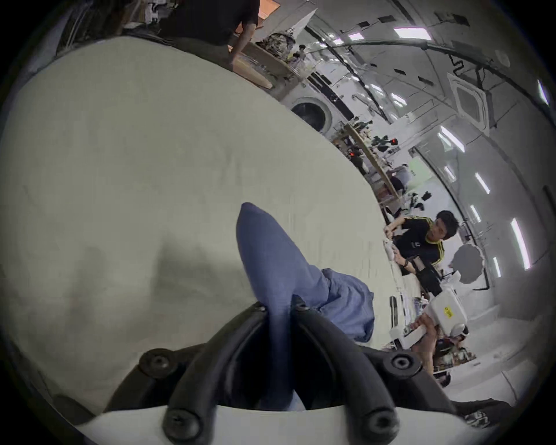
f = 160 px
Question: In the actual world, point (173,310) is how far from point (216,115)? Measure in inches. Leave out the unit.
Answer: 15.7

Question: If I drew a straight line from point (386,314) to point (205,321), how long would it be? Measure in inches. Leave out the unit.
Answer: 25.5

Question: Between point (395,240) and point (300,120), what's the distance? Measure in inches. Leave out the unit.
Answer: 47.7

